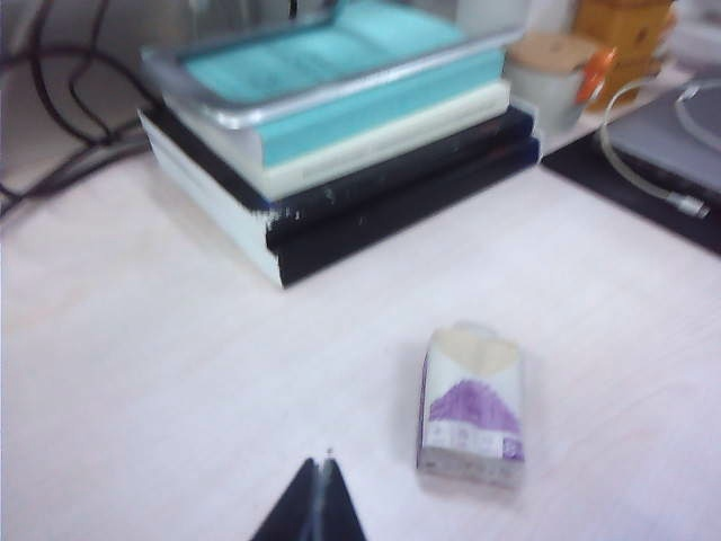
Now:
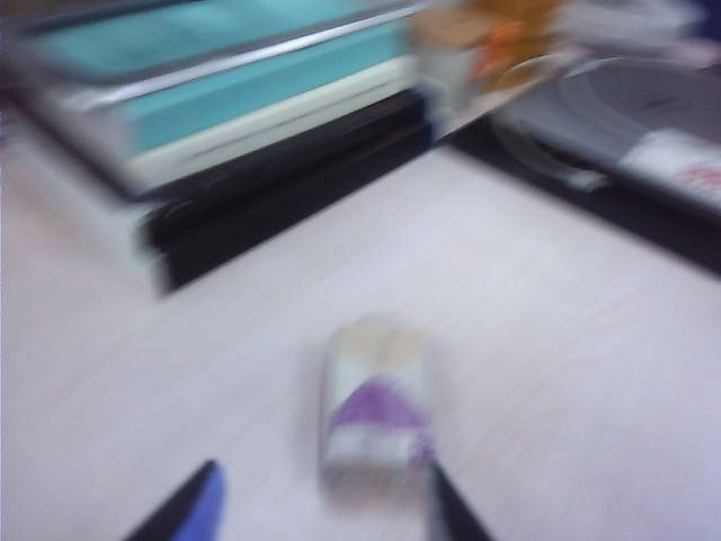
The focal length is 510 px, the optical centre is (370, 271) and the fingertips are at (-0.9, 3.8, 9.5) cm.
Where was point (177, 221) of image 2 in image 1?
[303, 223]
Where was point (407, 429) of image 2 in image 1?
[500, 429]
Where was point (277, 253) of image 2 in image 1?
[384, 256]
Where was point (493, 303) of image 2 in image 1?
[588, 321]
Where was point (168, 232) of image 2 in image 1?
[293, 233]
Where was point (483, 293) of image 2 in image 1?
[578, 310]
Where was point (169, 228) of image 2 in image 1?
[296, 229]
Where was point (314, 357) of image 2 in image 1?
[415, 354]
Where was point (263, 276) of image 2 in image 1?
[370, 277]
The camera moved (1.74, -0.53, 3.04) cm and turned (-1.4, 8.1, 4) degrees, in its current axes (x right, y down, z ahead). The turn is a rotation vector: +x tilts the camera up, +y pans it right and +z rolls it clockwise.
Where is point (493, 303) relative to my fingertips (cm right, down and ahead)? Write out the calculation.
In image 1: (588, 321)
Lens distortion: small, but the point shifts too little to triangulate reliably
Depth ~ 33.3 cm
Right of the camera = (x - centre x) * depth / focal length = (493 - 370) * 33.3 / 510 = 8.0 cm
Down from the camera = (y - centre y) * depth / focal length = (303 - 271) * 33.3 / 510 = 2.1 cm
From the fingertips = (right, down, depth) - fingertips = (8.0, 2.1, 33.3) - (-0.9, 3.8, 9.5) = (8.9, -1.7, 23.8) cm
Between the fingers? no
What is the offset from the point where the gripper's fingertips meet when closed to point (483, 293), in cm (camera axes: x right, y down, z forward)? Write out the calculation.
In image 1: (578, 310)
Lens distortion: small, but the point shifts too little to triangulate reliably
Depth ~ 33.9 cm
Right of the camera = (x - centre x) * depth / focal length = (483 - 370) * 33.9 / 510 = 7.5 cm
Down from the camera = (y - centre y) * depth / focal length = (293 - 271) * 33.9 / 510 = 1.5 cm
From the fingertips = (right, down, depth) - fingertips = (7.5, 1.5, 33.9) - (-0.9, 3.8, 9.5) = (8.4, -2.3, 24.4) cm
Between the fingers? no
